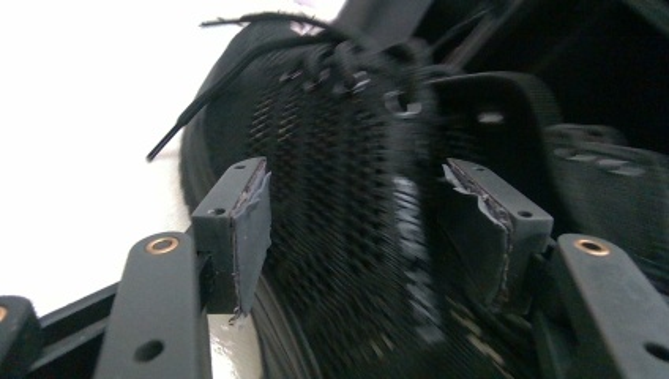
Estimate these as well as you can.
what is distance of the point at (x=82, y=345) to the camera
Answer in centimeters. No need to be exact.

6 centimeters

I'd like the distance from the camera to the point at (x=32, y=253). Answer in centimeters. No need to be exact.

27 centimeters

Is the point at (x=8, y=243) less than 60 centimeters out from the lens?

yes

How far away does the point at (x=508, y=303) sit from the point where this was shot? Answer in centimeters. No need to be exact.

9 centimeters

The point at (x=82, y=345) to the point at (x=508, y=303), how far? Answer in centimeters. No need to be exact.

10 centimeters

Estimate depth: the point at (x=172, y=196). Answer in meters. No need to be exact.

0.36 meters

